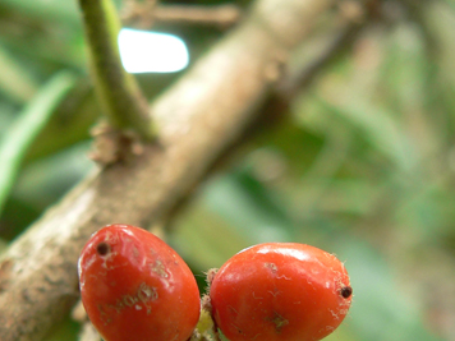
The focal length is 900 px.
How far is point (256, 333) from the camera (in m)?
0.08
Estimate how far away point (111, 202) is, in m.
0.10
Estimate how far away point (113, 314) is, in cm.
7.1
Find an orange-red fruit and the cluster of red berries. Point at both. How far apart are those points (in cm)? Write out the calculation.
Orange-red fruit: at (279, 298), depth: about 7.4 cm
Cluster of red berries: at (178, 330), depth: about 7.4 cm
Gap across the image: about 0.9 cm
Depth gap = 7.4 - 7.4 = 0.0 cm
Straight-line distance = sqrt(gap across the image^2 + depth gap^2) = sqrt(0.9^2 + 0.0^2) = 0.9 cm
